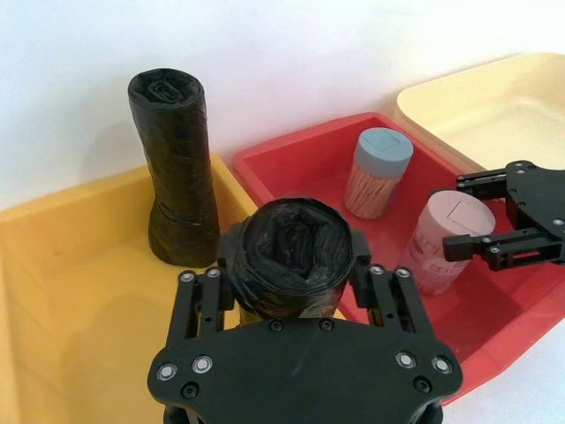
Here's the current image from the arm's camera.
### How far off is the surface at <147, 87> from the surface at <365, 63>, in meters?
0.243 meters

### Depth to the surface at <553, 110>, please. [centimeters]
53.7 centimeters

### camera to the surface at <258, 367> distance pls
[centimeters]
11.3 centimeters

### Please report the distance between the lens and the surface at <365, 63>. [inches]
14.2 inches

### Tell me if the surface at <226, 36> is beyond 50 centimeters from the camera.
no

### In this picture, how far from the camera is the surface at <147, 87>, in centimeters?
20.6 centimeters

